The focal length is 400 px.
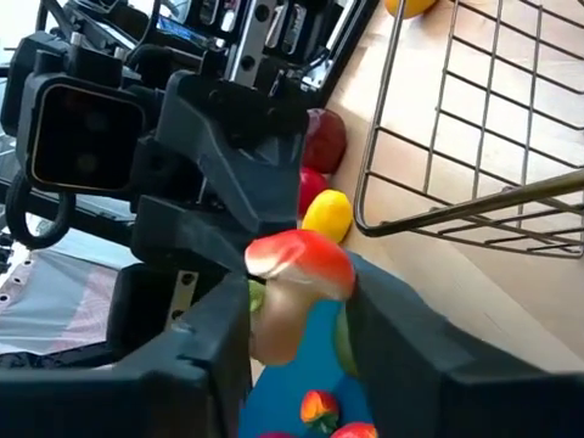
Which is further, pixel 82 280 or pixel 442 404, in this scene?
pixel 82 280

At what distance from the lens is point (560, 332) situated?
8.21 inches

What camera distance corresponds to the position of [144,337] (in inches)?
7.75

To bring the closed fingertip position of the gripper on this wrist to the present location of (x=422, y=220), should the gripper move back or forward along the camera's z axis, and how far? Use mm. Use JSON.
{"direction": "forward", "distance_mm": 35}

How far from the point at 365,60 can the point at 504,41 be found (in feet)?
0.935

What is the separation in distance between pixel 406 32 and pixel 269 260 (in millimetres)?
488

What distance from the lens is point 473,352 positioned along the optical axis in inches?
2.51

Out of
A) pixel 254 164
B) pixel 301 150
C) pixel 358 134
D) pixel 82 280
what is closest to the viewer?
pixel 254 164

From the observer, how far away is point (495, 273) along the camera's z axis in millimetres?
256

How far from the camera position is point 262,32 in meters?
0.172

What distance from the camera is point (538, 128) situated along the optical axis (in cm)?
26.6

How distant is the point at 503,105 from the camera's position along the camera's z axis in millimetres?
302

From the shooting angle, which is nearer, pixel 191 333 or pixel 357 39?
pixel 191 333

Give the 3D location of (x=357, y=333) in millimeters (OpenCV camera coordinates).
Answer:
(17, 30, 103)

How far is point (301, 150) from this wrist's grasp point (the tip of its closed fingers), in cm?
7.5

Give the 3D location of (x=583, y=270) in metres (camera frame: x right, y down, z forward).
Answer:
(0.149, 0.027, 0.210)

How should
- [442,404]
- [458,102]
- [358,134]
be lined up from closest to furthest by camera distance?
1. [442,404]
2. [458,102]
3. [358,134]

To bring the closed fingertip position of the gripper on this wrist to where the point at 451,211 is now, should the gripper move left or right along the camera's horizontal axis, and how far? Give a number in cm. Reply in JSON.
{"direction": "right", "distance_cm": 4.9}

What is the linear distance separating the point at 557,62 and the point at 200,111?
25.0 cm

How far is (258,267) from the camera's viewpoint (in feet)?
0.333

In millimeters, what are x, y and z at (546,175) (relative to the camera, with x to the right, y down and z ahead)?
(155, -26, 248)

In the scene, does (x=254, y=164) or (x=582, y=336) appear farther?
(x=582, y=336)

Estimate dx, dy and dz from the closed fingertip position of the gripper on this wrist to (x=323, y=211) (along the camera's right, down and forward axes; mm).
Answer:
(30, -27, 332)

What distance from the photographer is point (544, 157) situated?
0.835ft

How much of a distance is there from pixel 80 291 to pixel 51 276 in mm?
219

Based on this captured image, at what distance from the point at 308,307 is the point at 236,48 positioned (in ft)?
0.418
